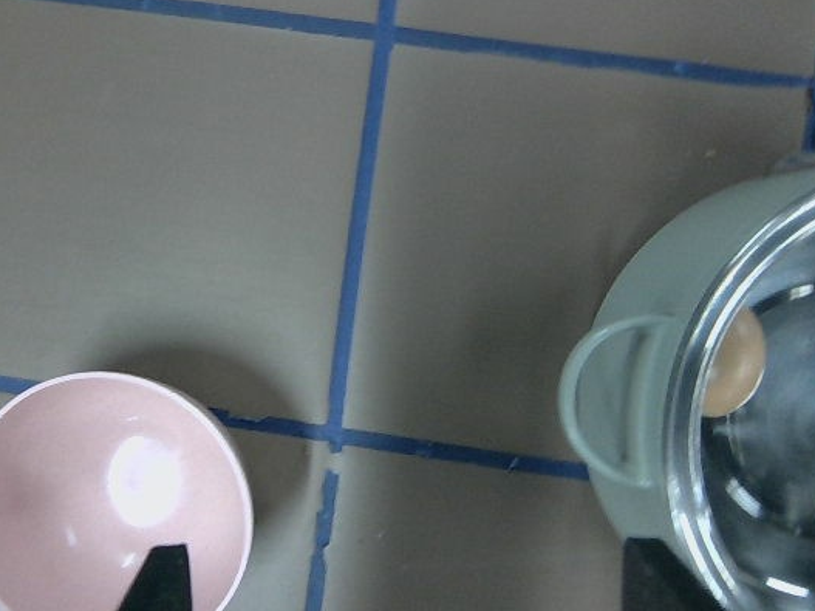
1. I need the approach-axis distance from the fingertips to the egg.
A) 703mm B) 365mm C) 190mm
C
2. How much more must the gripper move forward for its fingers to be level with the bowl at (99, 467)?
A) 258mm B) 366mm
A
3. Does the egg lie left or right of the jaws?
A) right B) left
A
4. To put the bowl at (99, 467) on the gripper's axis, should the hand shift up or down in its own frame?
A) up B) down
B
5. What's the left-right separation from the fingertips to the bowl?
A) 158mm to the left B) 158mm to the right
A
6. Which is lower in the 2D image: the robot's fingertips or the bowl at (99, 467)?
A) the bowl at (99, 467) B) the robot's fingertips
B
